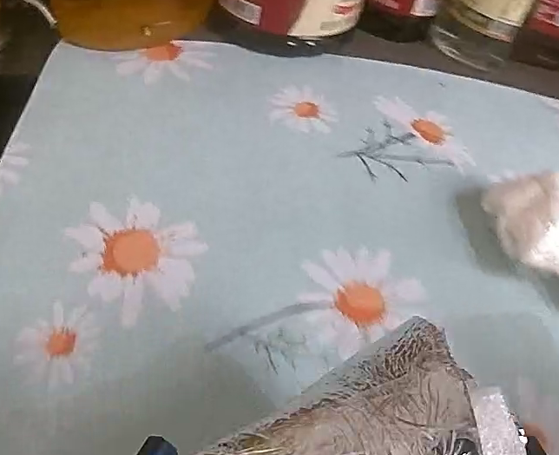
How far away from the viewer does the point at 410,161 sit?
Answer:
11.7 inches.
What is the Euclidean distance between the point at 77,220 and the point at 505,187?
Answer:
~8.4 inches
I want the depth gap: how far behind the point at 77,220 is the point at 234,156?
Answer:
Depth difference is 1.5 inches.
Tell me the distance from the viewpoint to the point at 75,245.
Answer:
About 9.2 inches from the camera.
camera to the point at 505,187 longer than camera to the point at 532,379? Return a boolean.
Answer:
True
